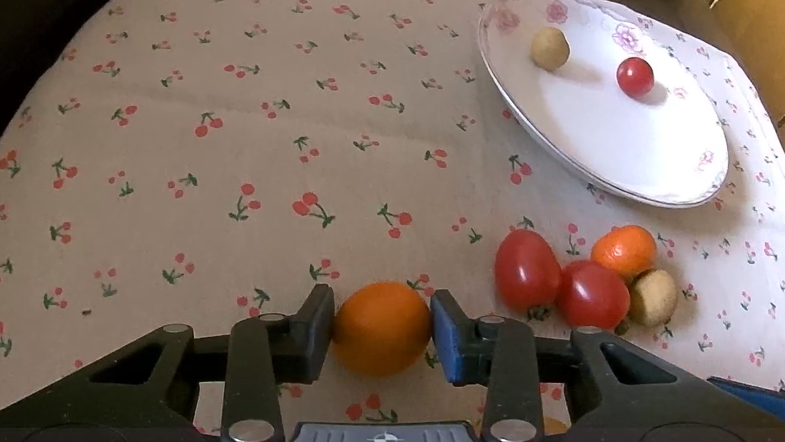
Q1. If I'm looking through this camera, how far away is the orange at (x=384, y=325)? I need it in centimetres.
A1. Around 13.6 centimetres.

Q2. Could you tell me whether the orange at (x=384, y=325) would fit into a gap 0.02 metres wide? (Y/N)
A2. N.

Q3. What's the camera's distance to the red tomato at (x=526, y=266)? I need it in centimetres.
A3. Around 17.4 centimetres.

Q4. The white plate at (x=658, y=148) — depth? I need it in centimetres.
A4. Around 25.7 centimetres.

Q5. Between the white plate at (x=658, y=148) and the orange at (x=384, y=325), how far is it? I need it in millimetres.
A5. Around 232 millimetres.

